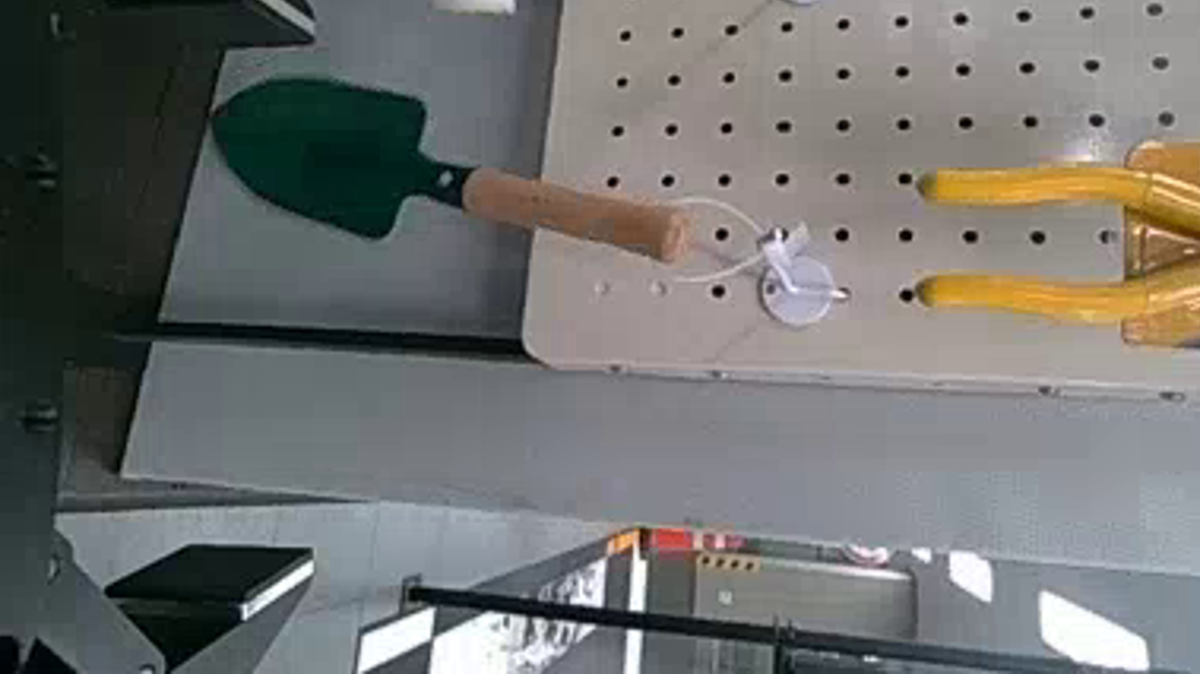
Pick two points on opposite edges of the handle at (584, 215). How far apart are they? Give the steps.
Physical size: about 8.7 cm
Edges: (467, 187), (689, 240)
Apparent size = sqrt((689 - 467)^2 + (240 - 187)^2) = 228 px
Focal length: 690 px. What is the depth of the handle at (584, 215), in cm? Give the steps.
Depth = focal length * physical size / apparent size = 690 * 8.7 / 228 = 26.3 cm
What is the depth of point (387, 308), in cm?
39.6
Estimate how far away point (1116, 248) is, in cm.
30.3
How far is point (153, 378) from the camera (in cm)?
41.6
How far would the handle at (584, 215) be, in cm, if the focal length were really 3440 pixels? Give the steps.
Depth = focal length * physical size / apparent size = 3440 * 8.7 / 228 = 131.3 cm
